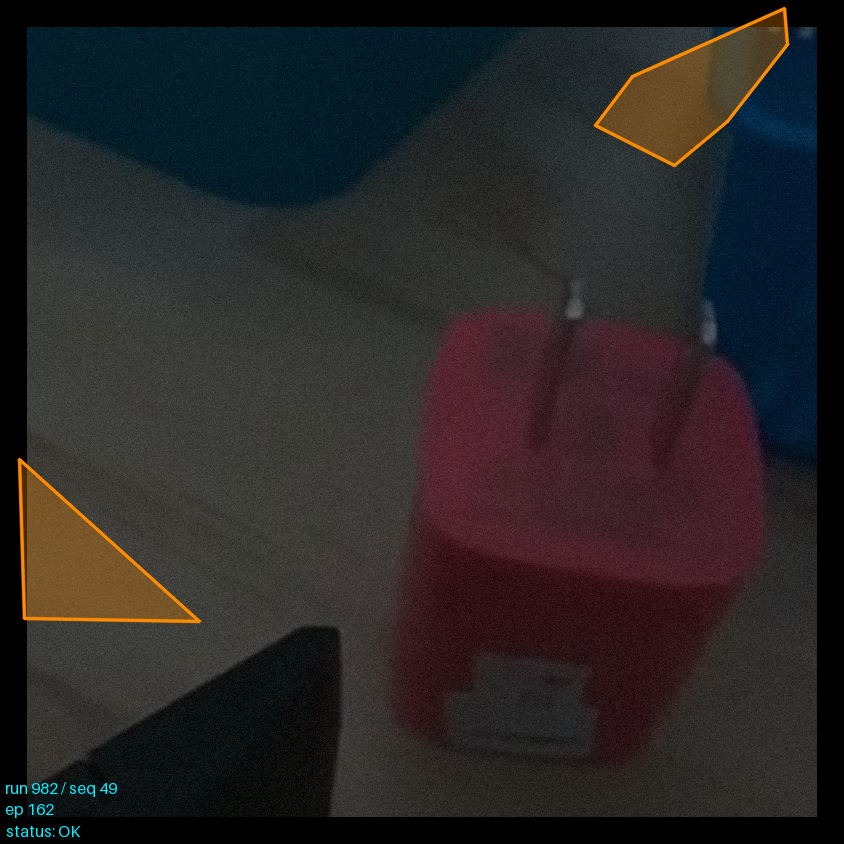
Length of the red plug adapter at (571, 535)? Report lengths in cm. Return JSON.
{"estimate_cm": 4.9}
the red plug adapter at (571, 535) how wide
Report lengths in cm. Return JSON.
{"estimate_cm": 3.2}
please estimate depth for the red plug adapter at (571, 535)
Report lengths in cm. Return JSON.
{"estimate_cm": 10.0}
